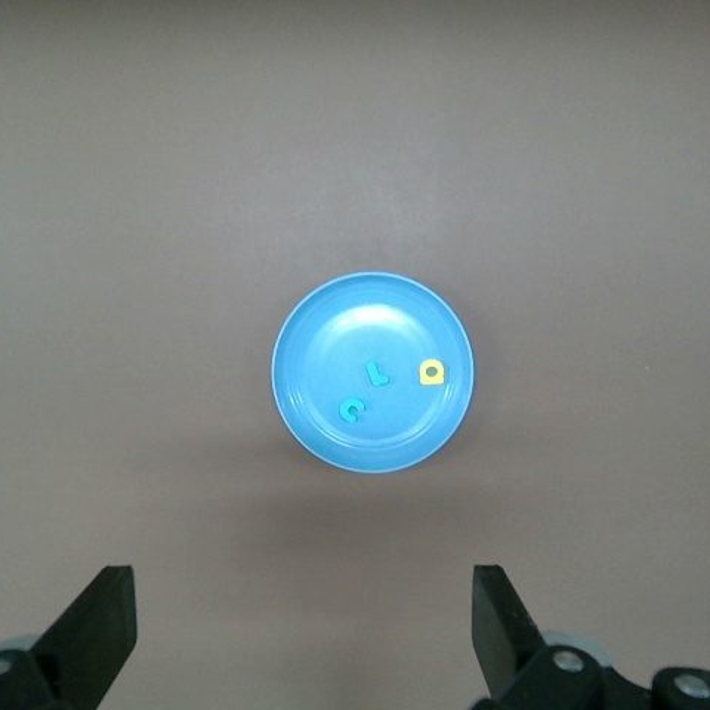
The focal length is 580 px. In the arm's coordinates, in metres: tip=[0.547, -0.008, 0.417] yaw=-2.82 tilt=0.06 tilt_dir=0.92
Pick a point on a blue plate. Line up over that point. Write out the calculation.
Blue plate: pixel (372, 361)
Where the gripper would land: (353, 372)
Gap right in the image ~ 0.018 m
Gap up in the image ~ 0.011 m
Image right, in the arm's axes = (cos(yaw), sin(yaw)) = (cos(-2.82), sin(-2.82)) = (-0.949, -0.316)
Image up, in the arm's axes = (-sin(yaw), cos(yaw)) = (0.316, -0.949)
Move = gap right * image right + gap up * image up = 0.018 * (-0.949, -0.316) + 0.011 * (0.316, -0.949) = (-0.014, -0.016) m
Target = tip + move = (0.547, -0.008) + (-0.014, -0.016) = (0.533, -0.024) m
Distance to move = sqrt((-0.014)**2 + (-0.016)**2) = 0.021 m
Lined up before the move (within 0.02 m)? 0.021 >= 0.02, so no
